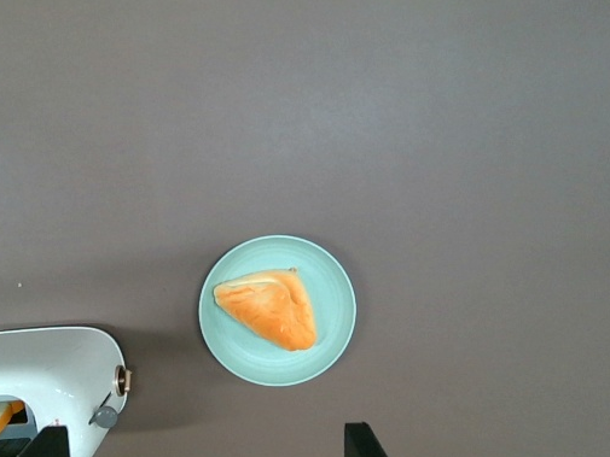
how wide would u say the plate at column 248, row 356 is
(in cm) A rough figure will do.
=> 20
